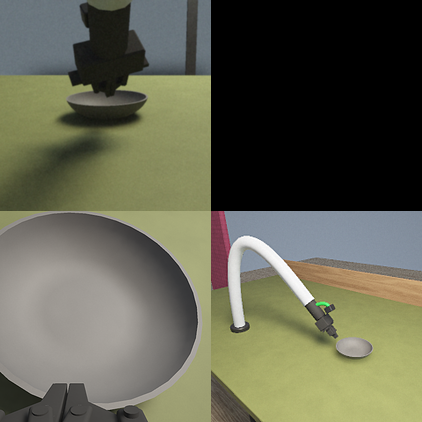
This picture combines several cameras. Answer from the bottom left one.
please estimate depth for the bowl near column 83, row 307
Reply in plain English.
From the lens, the bowl near column 83, row 307 is about 181 mm away.
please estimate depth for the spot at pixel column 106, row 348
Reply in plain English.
From the lens, the spot at pixel column 106, row 348 is about 169 mm away.
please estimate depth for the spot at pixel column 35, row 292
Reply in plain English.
From the lens, the spot at pixel column 35, row 292 is about 178 mm away.
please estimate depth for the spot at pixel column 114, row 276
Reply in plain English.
From the lens, the spot at pixel column 114, row 276 is about 200 mm away.
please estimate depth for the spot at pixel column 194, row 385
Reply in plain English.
From the lens, the spot at pixel column 194, row 385 is about 175 mm away.
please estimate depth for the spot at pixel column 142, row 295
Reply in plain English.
From the lens, the spot at pixel column 142, row 295 is about 194 mm away.
